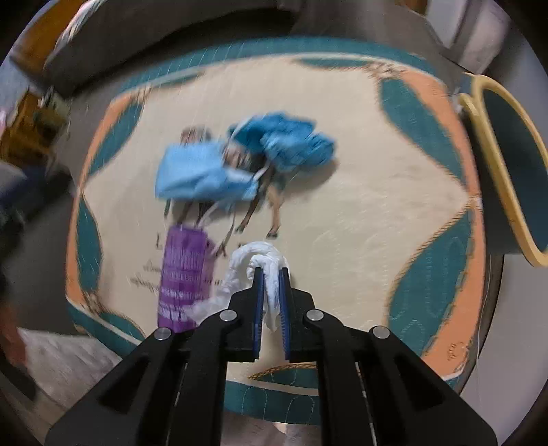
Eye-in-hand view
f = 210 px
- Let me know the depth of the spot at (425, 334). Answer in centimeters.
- Roughly 11.1 centimeters.
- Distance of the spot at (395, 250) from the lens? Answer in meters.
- Depth: 0.134 meters.
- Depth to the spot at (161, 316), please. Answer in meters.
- 0.129 meters.
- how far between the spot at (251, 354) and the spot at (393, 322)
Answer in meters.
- It's about 0.115 meters.
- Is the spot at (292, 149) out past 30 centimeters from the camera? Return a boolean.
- false
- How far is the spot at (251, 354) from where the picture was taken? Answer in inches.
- It's 2.5 inches away.
